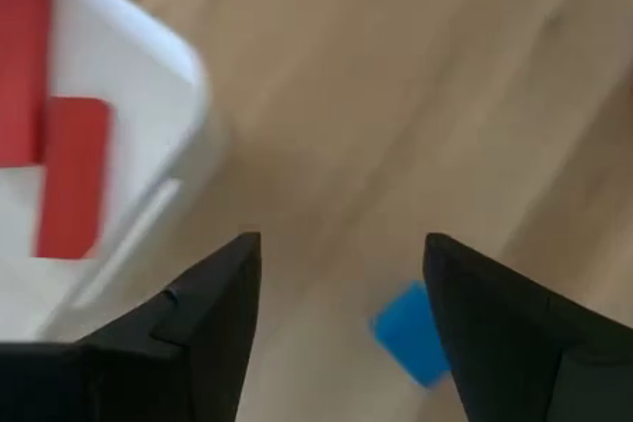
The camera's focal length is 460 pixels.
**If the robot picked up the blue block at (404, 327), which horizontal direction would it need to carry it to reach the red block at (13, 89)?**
left

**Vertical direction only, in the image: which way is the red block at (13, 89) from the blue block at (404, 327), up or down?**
up

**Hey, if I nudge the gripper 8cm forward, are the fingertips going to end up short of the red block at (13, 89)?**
yes

